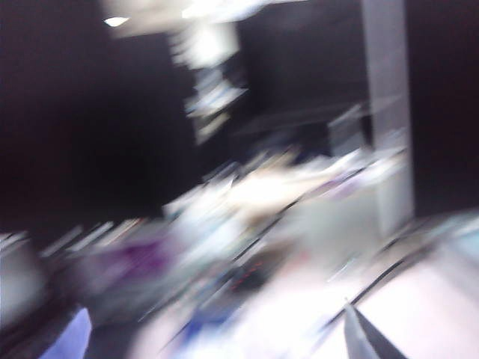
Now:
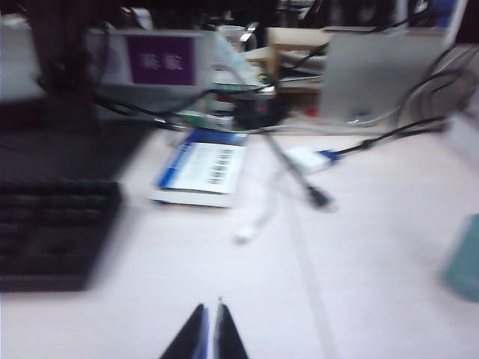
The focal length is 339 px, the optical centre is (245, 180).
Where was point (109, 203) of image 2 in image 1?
out of view
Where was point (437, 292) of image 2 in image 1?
out of view
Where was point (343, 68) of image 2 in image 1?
[319, 223]
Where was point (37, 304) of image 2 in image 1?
out of view
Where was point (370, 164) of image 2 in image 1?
hidden
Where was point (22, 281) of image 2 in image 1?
out of view
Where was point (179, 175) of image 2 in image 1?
out of view
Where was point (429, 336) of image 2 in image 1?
out of view
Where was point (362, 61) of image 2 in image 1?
[335, 215]
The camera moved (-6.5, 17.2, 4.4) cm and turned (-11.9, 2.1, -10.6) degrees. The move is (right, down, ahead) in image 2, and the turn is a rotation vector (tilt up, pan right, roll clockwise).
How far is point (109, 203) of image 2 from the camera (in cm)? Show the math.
Same point in image 1: out of view, so can't triangulate
Estimated depth ≈ 37.0 cm
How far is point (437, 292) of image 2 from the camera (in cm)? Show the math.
Same point in image 1: out of view, so can't triangulate
Estimated depth ≈ 32.4 cm
